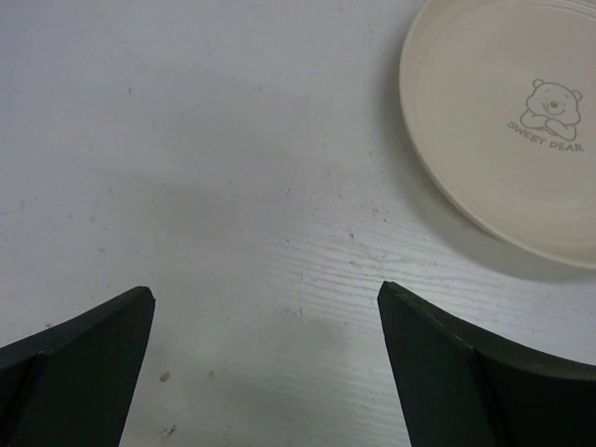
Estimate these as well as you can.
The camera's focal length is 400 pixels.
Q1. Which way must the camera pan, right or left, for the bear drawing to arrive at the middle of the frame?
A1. right

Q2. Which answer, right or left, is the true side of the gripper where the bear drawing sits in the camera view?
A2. right

